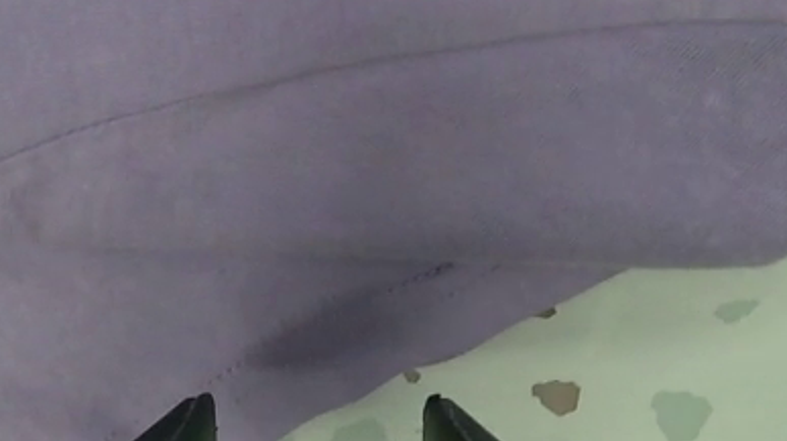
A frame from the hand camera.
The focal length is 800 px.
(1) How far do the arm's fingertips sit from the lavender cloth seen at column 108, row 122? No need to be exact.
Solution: 6cm.
